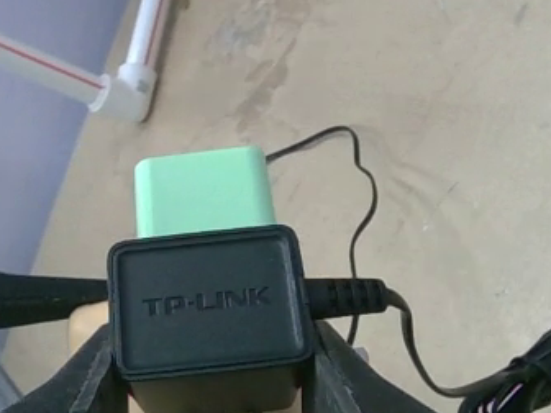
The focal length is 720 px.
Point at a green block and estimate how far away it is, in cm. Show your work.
Position in the image: (199, 190)
Opposite edges: (136, 199), (268, 184)
Span in the image = √((268 - 136)² + (199 - 184)²) = 133 px
Real span ≈ 3.9 cm
Depth = focal length × real span / span in the image = 720 × 3.9 / 133 = 21.1 cm
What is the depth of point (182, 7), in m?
0.629
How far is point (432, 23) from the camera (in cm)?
38.9
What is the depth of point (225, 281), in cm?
12.5
